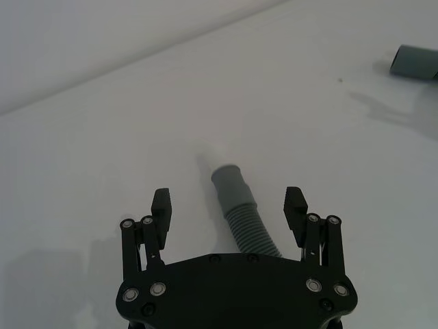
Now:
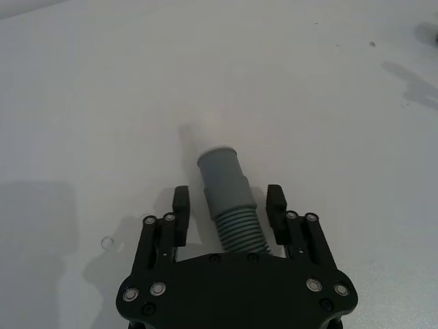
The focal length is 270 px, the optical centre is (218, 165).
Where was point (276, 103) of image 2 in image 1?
[263, 132]
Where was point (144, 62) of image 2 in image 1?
[163, 113]
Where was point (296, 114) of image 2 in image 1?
[279, 139]
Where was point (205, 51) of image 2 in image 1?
[208, 100]
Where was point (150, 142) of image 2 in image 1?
[172, 169]
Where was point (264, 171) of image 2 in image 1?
[258, 182]
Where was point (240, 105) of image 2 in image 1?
[237, 137]
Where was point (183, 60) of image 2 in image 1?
[192, 108]
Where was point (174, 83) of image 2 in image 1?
[187, 126]
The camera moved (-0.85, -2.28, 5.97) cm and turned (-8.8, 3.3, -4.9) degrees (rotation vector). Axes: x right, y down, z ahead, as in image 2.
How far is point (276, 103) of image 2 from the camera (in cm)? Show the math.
Same point in image 1: (263, 132)
Lens distortion: small
Corrected for the turn = (263, 132) rotated by (8.8, -3.3, 4.9) degrees = (253, 93)
Shift in x = 253 - 276 = -23 px
Pixels from centre = 253 - 218 = 35 px
Depth = (focal length * move right - pixels from centre * move ahead) / shift = (270 * (-0.85) - 35 * 5.97) / (-23) = (-229.5 - 208.95) / (-23) = -438.45 / (-23) = 19.1 cm
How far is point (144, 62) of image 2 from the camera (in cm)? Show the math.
Same point in image 1: (163, 113)
Lens distortion: small
Corrected for the turn = (163, 113) rotated by (8.8, -3.3, 4.9) degrees = (151, 62)
Shift in x = 151 - 144 = 7 px, too small to triangulate
Depth: about 21.7 cm
